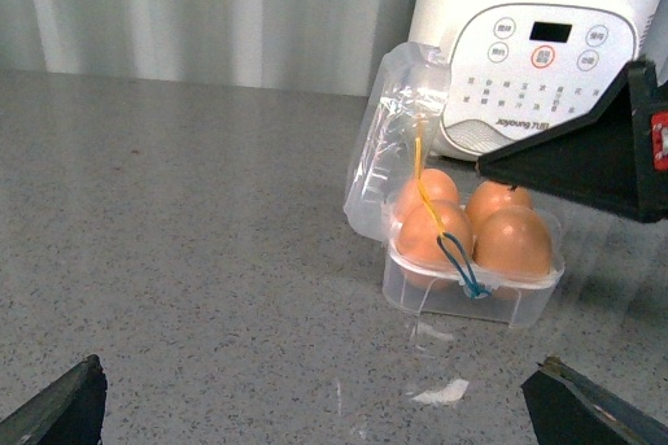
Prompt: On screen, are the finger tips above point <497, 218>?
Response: no

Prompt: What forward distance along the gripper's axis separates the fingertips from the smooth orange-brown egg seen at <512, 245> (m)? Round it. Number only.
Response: 0.17

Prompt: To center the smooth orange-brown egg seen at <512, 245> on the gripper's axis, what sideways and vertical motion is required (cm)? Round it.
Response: 13 right, 6 down

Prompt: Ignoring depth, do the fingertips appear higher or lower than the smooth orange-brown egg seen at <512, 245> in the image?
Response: lower

